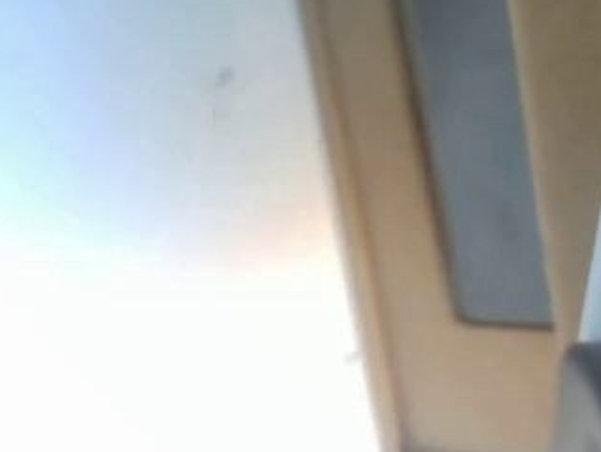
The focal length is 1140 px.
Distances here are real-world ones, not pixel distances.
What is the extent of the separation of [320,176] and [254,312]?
0.054 metres

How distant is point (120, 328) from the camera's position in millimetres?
280

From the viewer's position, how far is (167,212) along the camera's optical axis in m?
0.296

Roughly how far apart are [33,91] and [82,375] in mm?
68

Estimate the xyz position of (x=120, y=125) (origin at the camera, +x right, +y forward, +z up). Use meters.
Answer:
(-0.045, 0.283, 0.025)

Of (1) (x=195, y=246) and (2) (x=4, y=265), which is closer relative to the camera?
(2) (x=4, y=265)

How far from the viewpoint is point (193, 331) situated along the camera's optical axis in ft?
0.995

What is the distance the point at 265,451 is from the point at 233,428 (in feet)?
0.053

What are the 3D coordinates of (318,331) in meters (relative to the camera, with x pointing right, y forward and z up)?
(0.005, 0.351, -0.033)

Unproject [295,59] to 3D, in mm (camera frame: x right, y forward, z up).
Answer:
(-1, 345, 50)

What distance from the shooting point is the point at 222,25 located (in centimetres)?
31.7

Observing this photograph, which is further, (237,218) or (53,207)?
(237,218)

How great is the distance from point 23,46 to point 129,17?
37mm

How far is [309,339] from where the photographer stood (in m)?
0.346

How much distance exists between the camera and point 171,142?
0.298 m

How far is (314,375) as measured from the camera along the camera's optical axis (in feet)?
1.143

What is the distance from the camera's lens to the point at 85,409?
270 mm

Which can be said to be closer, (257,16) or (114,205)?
(114,205)

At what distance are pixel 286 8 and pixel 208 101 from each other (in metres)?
0.049

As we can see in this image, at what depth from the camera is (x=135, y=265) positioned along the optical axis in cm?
28.5

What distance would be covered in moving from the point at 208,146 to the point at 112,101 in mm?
38
